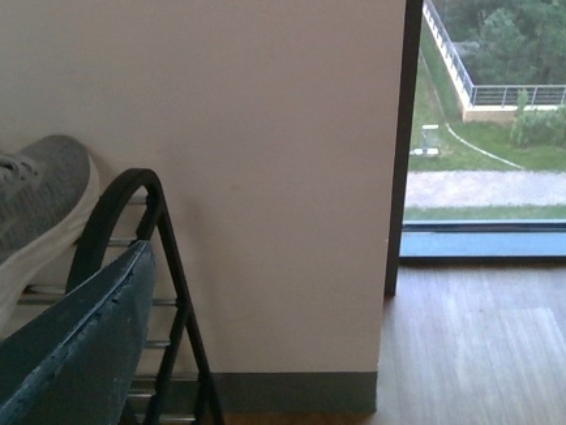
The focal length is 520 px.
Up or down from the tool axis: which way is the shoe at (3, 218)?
Down

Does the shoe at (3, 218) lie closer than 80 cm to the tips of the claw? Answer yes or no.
Yes

